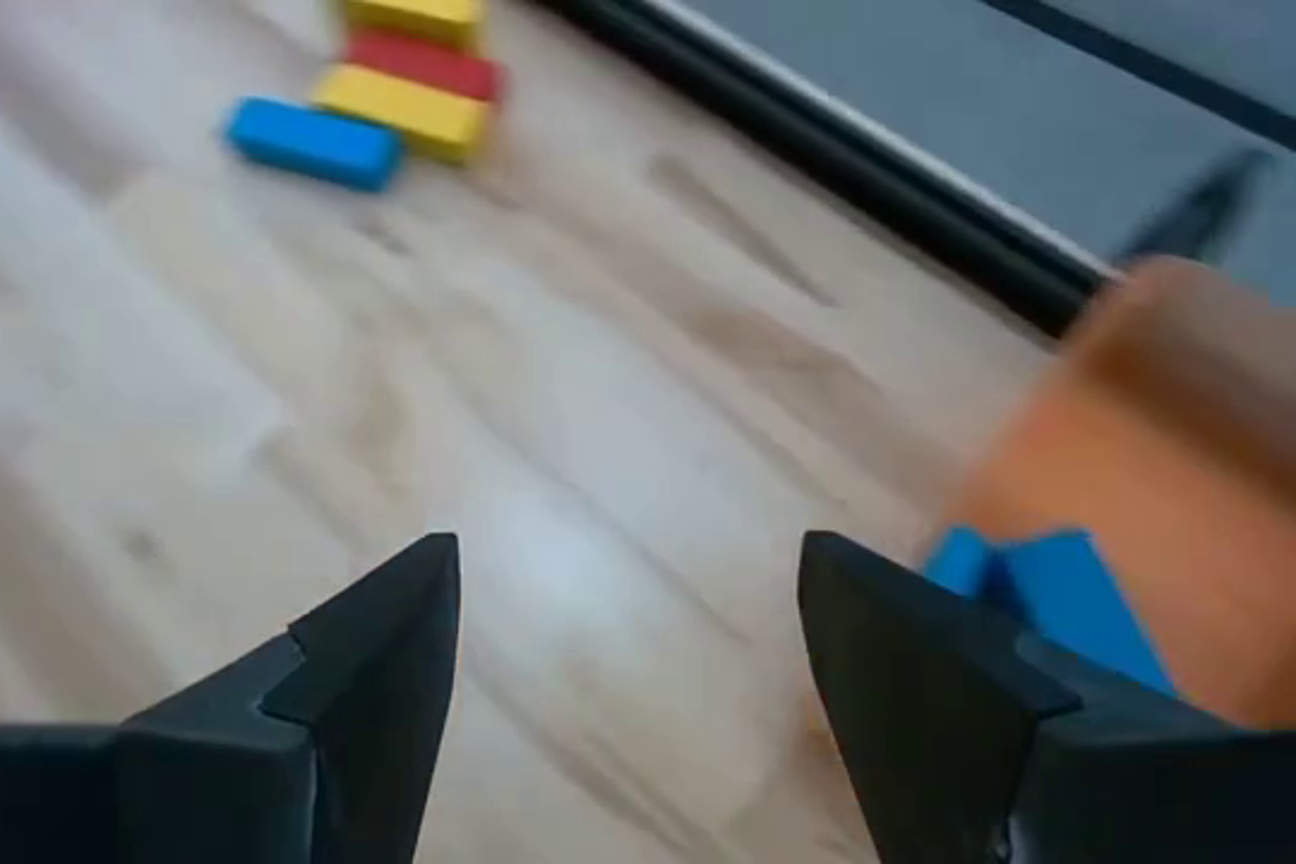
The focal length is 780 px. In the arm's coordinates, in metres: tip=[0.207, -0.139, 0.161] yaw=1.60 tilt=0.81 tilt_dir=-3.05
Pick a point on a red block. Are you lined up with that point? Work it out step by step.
Red block: at (399, 56)
Going straight down, the gripper lands at: (613, 707)
Offset right in the picture ≈ -0.092 m
Offset up in the picture ≈ 0.284 m
Picture right, in the arm's axes = (cos(yaw), sin(yaw)) = (cos(1.60), sin(1.60)) = (-0.029, 1.000)
Picture up, in the arm's axes = (-sin(yaw), cos(yaw)) = (-1.000, -0.029)
Move = offset right * picture right + offset up * picture up = -0.092 * (-0.029, 1.000) + 0.284 * (-1.000, -0.029) = (-0.281, -0.100) m
Goal = tip + move = (0.207, -0.139) + (-0.281, -0.100) = (-0.074, -0.239) m
Length of the move = sqrt((-0.281)^2 + (-0.100)^2) = 0.298 m
Lined up (within 0.02 m)? 0.298 >= 0.02, so no
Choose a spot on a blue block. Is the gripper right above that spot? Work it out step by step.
Blue block: at (334, 147)
Going straight down, the gripper lands at: (613, 707)
Offset right in the picture ≈ -0.115 m
Offset up in the picture ≈ 0.228 m
Picture right, in the arm's axes = (cos(yaw), sin(yaw)) = (cos(1.60), sin(1.60)) = (-0.029, 1.000)
Picture up, in the arm's axes = (-sin(yaw), cos(yaw)) = (-1.000, -0.029)
Move = offset right * picture right + offset up * picture up = -0.115 * (-0.029, 1.000) + 0.228 * (-1.000, -0.029) = (-0.225, -0.122) m
Goal = tip + move = (0.207, -0.139) + (-0.225, -0.122) = (-0.018, -0.261) m
Length of the move = sqrt((-0.225)^2 + (-0.122)^2) = 0.256 m
Lined up (within 0.02 m)? 0.256 >= 0.02, so no
